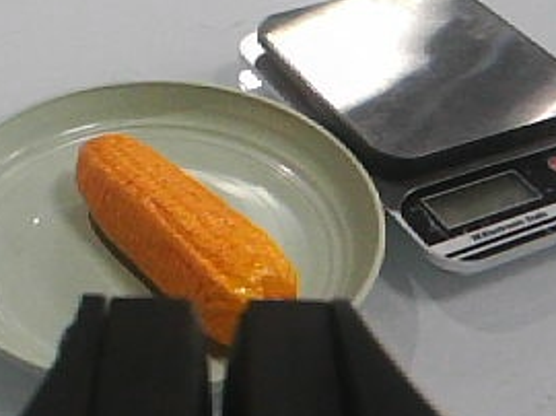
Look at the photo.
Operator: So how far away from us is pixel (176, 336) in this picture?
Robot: Roughly 0.104m
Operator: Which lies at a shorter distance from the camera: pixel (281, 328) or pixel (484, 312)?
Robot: Pixel (281, 328)
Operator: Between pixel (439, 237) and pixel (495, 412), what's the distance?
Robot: Roughly 0.078m
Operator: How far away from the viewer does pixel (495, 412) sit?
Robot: Roughly 0.410m
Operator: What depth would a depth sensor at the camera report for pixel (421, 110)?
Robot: Roughly 0.496m
